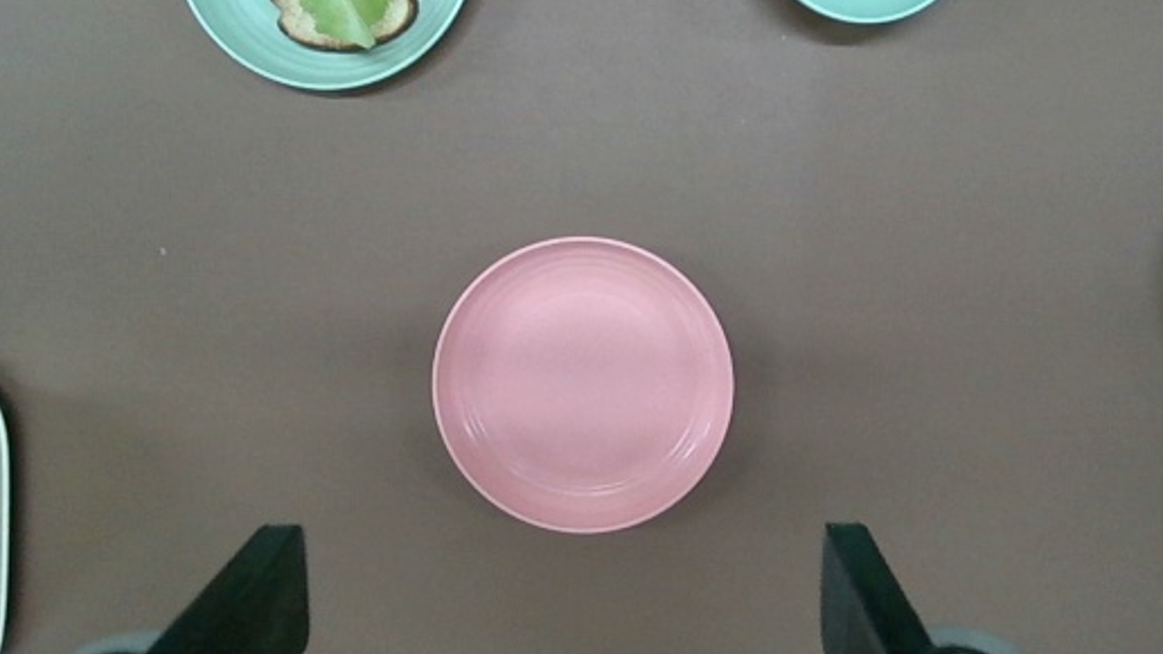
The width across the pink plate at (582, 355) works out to 19.7 cm.
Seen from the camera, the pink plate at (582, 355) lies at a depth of 59.3 cm.
